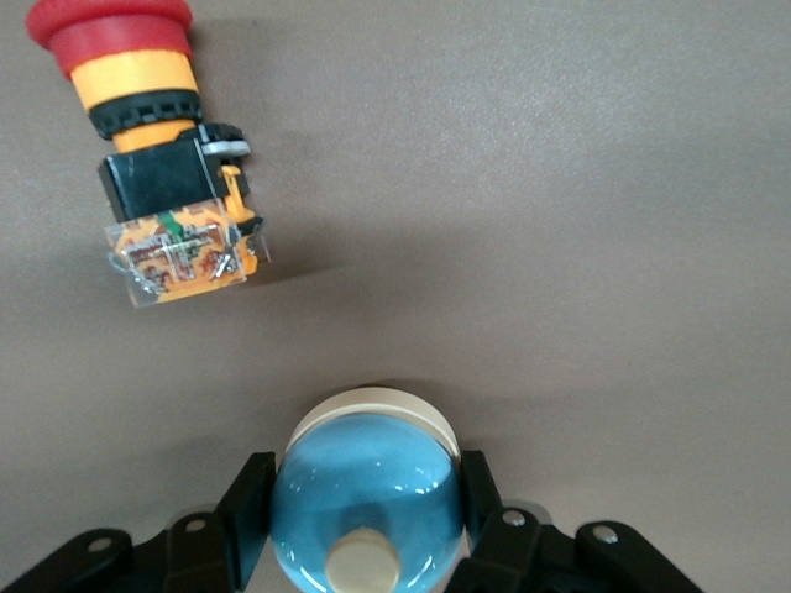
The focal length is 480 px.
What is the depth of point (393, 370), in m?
0.163
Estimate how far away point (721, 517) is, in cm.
17.4
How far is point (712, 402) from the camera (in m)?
0.165
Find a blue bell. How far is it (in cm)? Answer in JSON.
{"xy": [366, 504], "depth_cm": 12.4}
